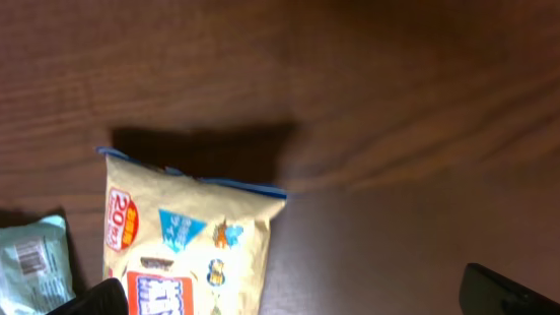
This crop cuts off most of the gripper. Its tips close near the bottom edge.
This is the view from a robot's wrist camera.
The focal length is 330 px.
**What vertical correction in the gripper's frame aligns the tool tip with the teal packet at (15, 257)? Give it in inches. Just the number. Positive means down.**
2.8

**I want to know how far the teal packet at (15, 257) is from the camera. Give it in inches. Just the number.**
8.9

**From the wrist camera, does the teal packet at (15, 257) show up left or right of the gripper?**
left

